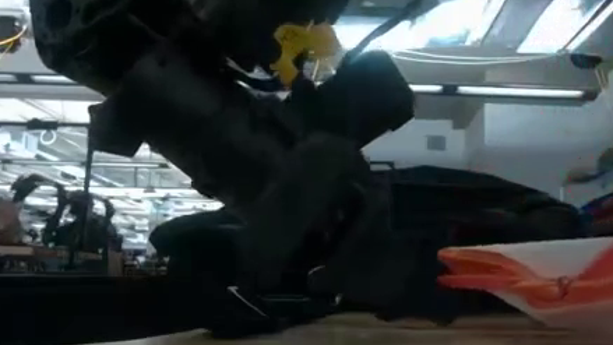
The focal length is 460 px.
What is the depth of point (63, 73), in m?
0.251
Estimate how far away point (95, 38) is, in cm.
24.5
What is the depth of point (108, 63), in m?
0.248
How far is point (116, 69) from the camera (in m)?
0.254
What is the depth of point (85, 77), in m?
0.251
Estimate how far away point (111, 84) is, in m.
0.262
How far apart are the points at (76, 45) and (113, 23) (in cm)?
2.3
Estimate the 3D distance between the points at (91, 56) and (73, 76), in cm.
1.6
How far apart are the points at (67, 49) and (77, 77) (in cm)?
1.5
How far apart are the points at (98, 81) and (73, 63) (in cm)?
1.4
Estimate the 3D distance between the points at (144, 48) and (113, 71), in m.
0.022
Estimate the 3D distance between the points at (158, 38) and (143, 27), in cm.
1.2
